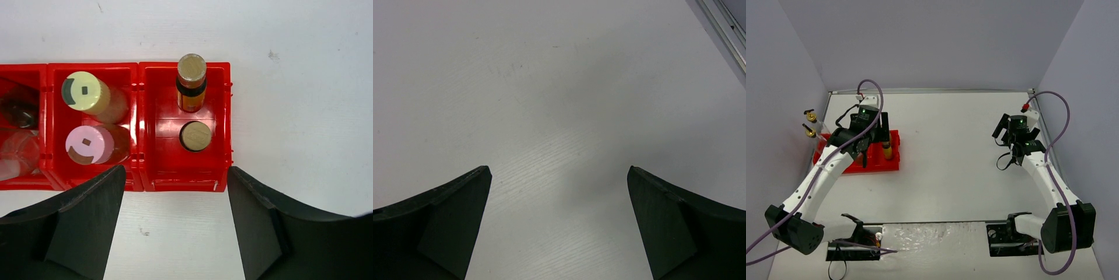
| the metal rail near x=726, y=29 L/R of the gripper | right |
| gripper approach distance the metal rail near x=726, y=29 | 9.4 inches |
